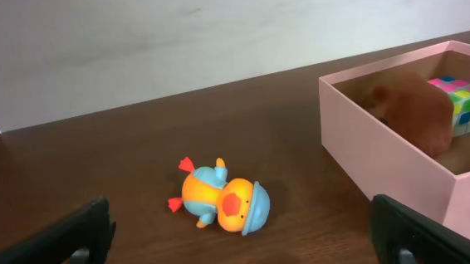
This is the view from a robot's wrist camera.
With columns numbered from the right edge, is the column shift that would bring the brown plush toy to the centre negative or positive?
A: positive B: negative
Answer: A: positive
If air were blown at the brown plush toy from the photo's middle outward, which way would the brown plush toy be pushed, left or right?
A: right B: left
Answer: A: right
